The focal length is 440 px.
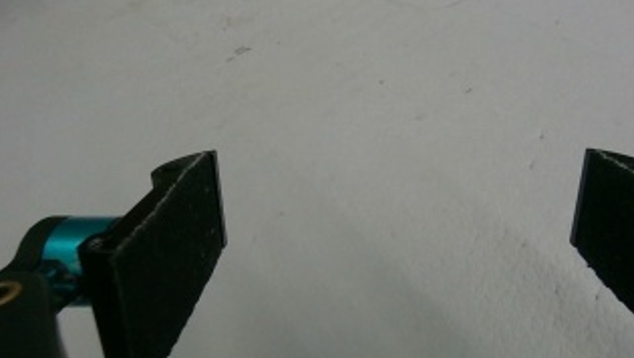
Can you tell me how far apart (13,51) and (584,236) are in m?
0.306

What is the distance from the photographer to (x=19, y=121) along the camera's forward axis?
225 mm

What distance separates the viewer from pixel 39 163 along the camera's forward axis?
20.6 cm

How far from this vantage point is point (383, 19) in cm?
25.8

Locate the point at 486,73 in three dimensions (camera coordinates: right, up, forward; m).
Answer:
(0.088, 0.055, 0.220)

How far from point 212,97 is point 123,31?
9.3 cm

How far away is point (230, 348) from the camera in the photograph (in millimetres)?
146

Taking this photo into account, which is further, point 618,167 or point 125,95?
point 125,95

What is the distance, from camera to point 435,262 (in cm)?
15.7

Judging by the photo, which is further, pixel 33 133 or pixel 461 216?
pixel 33 133

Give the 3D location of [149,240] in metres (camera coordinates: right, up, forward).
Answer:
(-0.026, -0.010, 0.072)

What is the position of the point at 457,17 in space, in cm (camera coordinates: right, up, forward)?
(8.5, 9.8, 25.4)

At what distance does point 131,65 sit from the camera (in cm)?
24.7

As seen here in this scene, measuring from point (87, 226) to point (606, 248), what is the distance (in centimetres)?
9.8

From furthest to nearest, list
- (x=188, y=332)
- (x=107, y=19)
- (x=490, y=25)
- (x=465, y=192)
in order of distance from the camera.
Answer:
(x=107, y=19) → (x=490, y=25) → (x=465, y=192) → (x=188, y=332)

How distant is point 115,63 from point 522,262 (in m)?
0.230

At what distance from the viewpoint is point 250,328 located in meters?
0.149

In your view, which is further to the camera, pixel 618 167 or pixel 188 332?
pixel 188 332

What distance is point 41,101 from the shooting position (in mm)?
234

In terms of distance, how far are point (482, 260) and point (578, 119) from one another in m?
0.093

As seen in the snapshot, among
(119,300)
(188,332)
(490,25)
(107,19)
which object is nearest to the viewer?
(119,300)

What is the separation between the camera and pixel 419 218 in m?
0.169

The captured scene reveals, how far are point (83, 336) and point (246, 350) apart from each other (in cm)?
5.5
